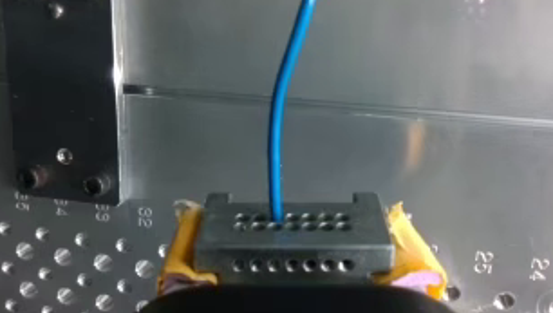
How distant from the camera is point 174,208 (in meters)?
0.234

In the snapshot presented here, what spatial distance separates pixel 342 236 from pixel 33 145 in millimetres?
173

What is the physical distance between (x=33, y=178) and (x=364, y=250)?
17.8 centimetres

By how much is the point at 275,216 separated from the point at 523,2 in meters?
0.123

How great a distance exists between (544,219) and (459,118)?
0.049 m

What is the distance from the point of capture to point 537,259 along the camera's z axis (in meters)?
0.204

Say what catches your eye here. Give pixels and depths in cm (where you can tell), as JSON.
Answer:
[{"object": "perforated table", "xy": [485, 55], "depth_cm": 18.9}, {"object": "grey block", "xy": [293, 236]}]

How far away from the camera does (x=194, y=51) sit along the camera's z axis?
213mm

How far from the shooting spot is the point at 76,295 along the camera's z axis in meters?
0.257

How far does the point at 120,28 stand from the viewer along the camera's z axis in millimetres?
216

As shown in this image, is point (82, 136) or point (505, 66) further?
point (82, 136)

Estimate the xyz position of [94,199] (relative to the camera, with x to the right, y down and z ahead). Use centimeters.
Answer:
(-7.8, 1.9, 23.5)

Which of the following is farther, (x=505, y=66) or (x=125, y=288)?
(x=125, y=288)

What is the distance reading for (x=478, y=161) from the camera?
0.654 feet

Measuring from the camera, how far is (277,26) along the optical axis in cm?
20.3

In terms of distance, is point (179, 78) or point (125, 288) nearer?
point (179, 78)

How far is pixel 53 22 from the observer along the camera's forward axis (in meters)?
0.218

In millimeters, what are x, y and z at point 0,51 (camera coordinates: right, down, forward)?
(-117, -44, 232)
